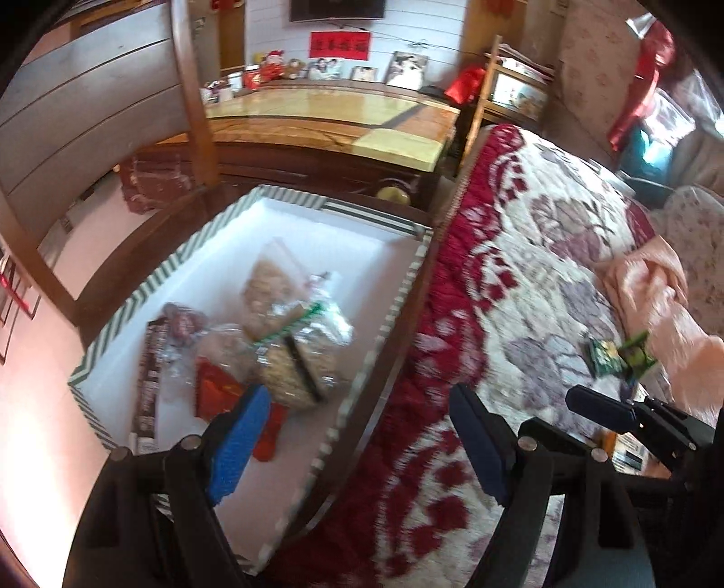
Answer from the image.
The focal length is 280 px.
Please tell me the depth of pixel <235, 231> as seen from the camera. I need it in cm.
29.6 cm
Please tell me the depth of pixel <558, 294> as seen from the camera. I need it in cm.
30.1 cm
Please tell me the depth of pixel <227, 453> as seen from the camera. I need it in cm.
7.0 cm
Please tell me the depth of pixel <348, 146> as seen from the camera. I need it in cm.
48.6 cm
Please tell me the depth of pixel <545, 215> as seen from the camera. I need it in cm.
38.8 cm
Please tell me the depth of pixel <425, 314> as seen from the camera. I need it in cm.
28.4 cm
